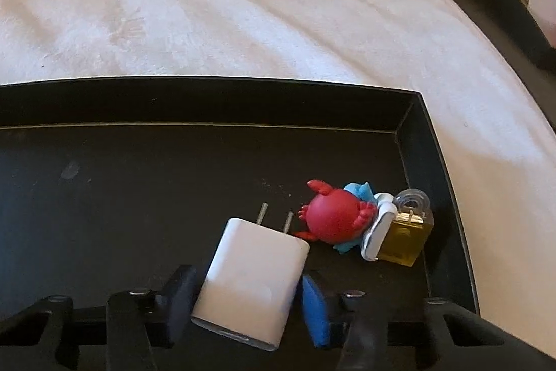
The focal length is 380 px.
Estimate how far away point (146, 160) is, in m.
0.190
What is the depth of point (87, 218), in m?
0.171
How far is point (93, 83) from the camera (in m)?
0.179
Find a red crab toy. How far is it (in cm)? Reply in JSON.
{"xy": [335, 218], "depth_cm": 15.4}
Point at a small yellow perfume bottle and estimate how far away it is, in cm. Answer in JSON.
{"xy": [404, 239], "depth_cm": 15.5}
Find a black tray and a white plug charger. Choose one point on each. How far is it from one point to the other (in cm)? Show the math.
Black tray: pixel (135, 104), depth ~ 19.2 cm
White plug charger: pixel (251, 282), depth ~ 11.9 cm
Offset in the image plane ~ 9.6 cm
Depth offset = 19.2 - 11.9 = 7.3 cm
Total distance = sqrt(offset in the image plane**2 + depth offset**2) = sqrt(9.6**2 + 7.3**2) = 12.1 cm
